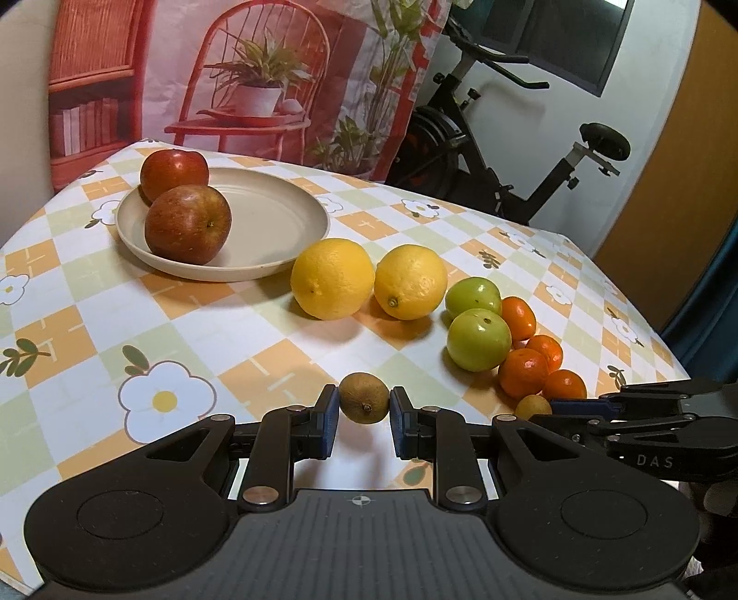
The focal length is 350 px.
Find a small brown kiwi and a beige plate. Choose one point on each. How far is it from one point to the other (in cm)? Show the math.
Small brown kiwi: pixel (365, 397), depth ≈ 14.7 cm
Beige plate: pixel (272, 222), depth ≈ 31.8 cm
Difference in the image plane ≈ 15.1 cm
Depth difference = 31.8 - 14.7 = 17.1 cm
Total distance = √(difference in the image plane² + depth difference²) = √(15.1² + 17.1²) = 22.8 cm
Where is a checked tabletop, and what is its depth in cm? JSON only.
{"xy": [258, 369], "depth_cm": 19.9}
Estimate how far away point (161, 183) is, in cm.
25.2
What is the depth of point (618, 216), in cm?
75.0
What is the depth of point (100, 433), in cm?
13.2
